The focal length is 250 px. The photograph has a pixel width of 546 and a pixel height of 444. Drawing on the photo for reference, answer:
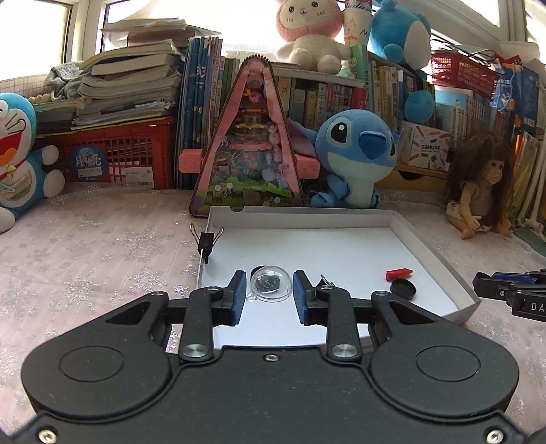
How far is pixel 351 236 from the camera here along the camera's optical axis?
1.235ft

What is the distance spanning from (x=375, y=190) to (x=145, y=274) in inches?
15.06

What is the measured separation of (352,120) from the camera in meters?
0.365

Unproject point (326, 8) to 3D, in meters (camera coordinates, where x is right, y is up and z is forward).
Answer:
(0.123, 0.464, 0.421)

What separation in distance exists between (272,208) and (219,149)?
0.115m

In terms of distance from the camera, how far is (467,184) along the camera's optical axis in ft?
1.437

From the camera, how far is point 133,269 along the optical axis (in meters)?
0.259

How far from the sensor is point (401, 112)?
50.6 cm

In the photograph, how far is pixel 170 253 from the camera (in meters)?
0.295

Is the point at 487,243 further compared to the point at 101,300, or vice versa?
the point at 487,243

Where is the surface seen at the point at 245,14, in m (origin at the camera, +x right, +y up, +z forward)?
(-0.067, 0.513, 0.500)

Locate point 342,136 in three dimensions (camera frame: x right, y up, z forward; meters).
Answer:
(0.109, 0.122, 0.369)

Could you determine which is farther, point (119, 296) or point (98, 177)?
point (98, 177)

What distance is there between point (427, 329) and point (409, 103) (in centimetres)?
56.0

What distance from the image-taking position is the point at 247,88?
1.040ft

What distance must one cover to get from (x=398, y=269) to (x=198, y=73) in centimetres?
44.0

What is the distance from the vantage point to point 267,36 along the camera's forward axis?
516 mm

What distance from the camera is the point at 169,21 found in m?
0.339

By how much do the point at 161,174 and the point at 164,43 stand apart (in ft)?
0.793

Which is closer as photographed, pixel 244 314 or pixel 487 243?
pixel 244 314

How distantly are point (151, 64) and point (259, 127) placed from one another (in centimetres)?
22.4

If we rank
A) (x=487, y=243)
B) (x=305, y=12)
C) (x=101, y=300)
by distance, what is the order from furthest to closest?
(x=305, y=12)
(x=487, y=243)
(x=101, y=300)

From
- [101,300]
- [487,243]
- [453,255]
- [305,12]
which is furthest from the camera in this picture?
[305,12]
